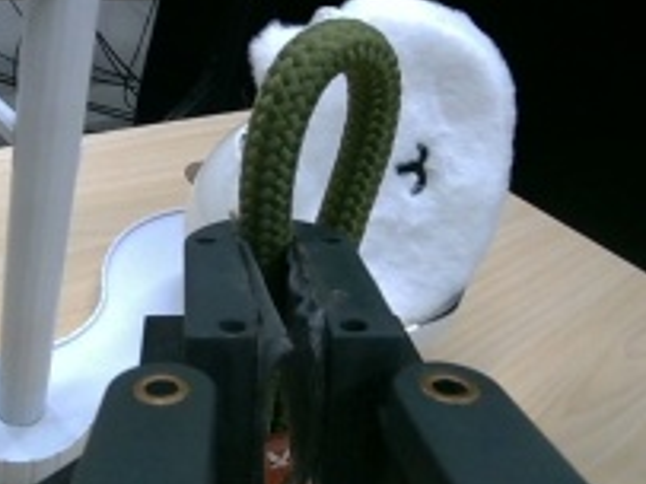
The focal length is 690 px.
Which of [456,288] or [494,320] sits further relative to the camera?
[494,320]

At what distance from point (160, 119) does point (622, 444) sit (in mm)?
1304

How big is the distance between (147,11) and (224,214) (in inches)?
76.68

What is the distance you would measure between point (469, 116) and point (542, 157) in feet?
2.746

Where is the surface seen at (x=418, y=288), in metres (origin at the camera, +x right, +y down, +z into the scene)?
(0.041, 0.020, 0.319)

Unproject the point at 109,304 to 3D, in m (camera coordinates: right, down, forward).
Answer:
(-0.105, 0.031, 0.330)

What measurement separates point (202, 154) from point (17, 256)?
1.037 feet

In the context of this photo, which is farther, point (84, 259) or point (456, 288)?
point (84, 259)

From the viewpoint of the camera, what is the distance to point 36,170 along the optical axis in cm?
19.6

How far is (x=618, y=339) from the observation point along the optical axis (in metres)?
0.482

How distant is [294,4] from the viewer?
1325 mm

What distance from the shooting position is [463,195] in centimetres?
31.7

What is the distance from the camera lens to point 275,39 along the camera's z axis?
0.865ft

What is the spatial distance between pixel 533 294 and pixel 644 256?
0.629 metres

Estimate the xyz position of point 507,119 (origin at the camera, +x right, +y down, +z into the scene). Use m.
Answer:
(0.079, -0.054, 0.320)

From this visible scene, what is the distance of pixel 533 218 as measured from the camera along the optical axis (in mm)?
596

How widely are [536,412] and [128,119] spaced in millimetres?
1626

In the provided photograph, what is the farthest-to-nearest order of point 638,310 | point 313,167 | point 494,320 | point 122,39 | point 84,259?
point 122,39 > point 638,310 > point 494,320 > point 84,259 > point 313,167

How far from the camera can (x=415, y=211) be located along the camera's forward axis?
31.5 cm

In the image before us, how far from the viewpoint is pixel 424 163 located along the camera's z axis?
1.037 ft

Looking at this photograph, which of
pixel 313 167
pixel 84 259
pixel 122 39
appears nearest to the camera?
pixel 313 167

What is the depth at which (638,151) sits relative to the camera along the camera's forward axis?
1.022 meters

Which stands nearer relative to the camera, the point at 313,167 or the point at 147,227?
the point at 313,167
